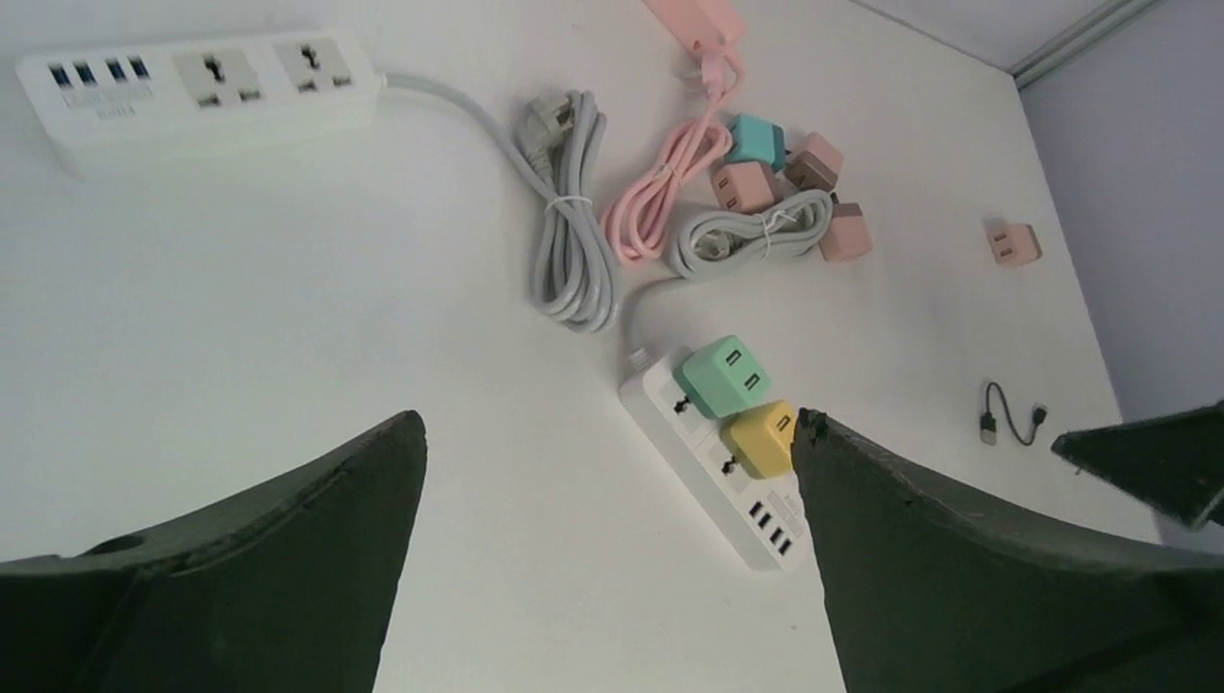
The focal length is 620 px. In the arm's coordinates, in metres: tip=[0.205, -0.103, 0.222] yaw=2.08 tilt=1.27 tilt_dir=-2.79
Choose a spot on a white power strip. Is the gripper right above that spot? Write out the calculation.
White power strip: at (754, 508)
Spot straight below the gripper: (432, 507)
Offset right in the image ≈ 0.197 m
Offset up in the image ≈ 0.004 m
Image right, in the arm's axes = (cos(yaw), sin(yaw)) = (cos(2.08), sin(2.08)) = (-0.487, 0.873)
Image up, in the arm's axes = (-sin(yaw), cos(yaw)) = (-0.873, -0.487)
Move = offset right · image right + offset up · image up = 0.197 · (-0.487, 0.873) + 0.004 · (-0.873, -0.487) = (-0.099, 0.170) m
Goal = tip + move = (0.205, -0.103) + (-0.099, 0.170) = (0.106, 0.067) m
Length of the move = √((-0.099)² + 0.170²) = 0.197 m
Lined up (within 0.02 m)? 0.197 ≥ 0.02, so no
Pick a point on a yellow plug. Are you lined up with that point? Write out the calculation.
Yellow plug: at (758, 436)
Spot straight below the gripper: (432, 507)
Offset right in the image ≈ 0.173 m
Offset up in the image ≈ 0.042 m
Image right, in the arm's axes = (cos(yaw), sin(yaw)) = (cos(2.08), sin(2.08)) = (-0.487, 0.873)
Image up, in the arm's axes = (-sin(yaw), cos(yaw)) = (-0.873, -0.487)
Move = offset right · image right + offset up · image up = 0.173 · (-0.487, 0.873) + 0.042 · (-0.873, -0.487) = (-0.121, 0.131) m
Goal = tip + move = (0.205, -0.103) + (-0.121, 0.131) = (0.084, 0.028) m
Length of the move = √((-0.121)² + 0.131²) = 0.178 m
Lined up (within 0.02 m)? 0.178 ≥ 0.02, so no
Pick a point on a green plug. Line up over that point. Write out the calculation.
Green plug: at (720, 374)
Spot straight below the gripper: (432, 507)
Offset right in the image ≈ 0.143 m
Offset up in the image ≈ 0.074 m
Image right, in the arm's axes = (cos(yaw), sin(yaw)) = (cos(2.08), sin(2.08)) = (-0.487, 0.873)
Image up, in the arm's axes = (-sin(yaw), cos(yaw)) = (-0.873, -0.487)
Move = offset right · image right + offset up · image up = 0.143 · (-0.487, 0.873) + 0.074 · (-0.873, -0.487) = (-0.134, 0.089) m
Goal = tip + move = (0.205, -0.103) + (-0.134, 0.089) = (0.071, -0.014) m
Length of the move = √((-0.134)² + 0.089²) = 0.161 m
Lined up to begin with (within 0.02 m)? 0.161 ≥ 0.02, so no
